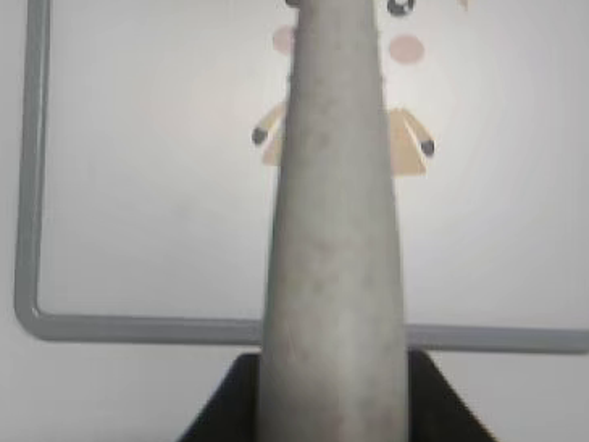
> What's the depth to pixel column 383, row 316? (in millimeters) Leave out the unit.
96
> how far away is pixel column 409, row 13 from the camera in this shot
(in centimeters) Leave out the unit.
29.7
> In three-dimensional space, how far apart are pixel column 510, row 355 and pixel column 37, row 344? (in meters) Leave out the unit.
0.173
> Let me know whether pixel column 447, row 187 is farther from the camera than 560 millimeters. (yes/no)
No
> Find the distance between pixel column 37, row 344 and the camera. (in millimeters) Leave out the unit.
286
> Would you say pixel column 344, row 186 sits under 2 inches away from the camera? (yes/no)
No
